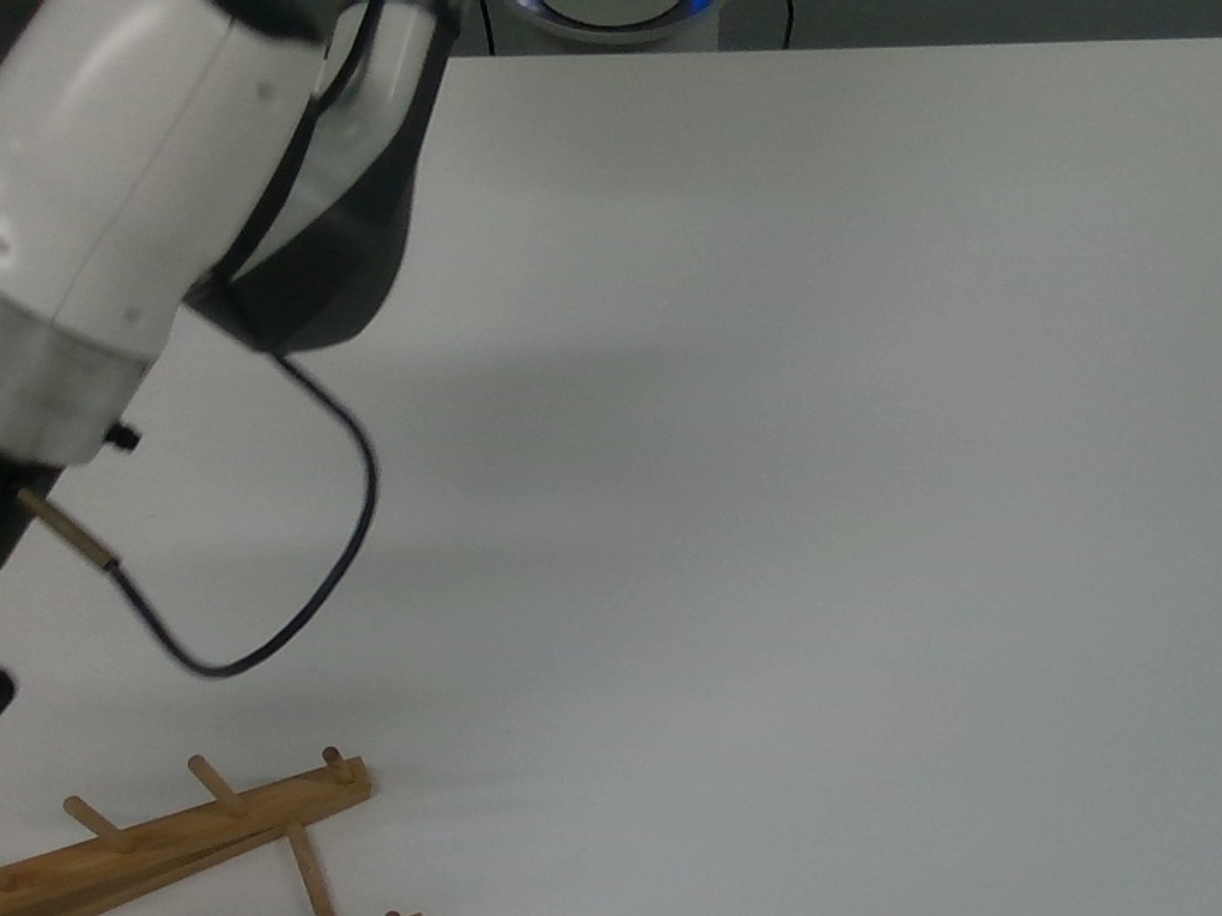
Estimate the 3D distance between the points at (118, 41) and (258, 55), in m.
0.041
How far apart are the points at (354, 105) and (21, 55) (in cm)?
15.6
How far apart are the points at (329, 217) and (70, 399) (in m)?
0.136
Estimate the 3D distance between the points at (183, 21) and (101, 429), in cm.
14.1
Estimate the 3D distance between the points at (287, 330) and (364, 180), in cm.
6.8
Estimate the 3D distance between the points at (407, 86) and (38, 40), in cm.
17.6
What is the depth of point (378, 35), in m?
0.620
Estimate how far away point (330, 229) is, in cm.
59.3
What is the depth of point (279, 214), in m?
0.583
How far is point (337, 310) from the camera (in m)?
0.613
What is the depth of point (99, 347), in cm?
50.0
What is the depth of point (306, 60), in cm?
49.9
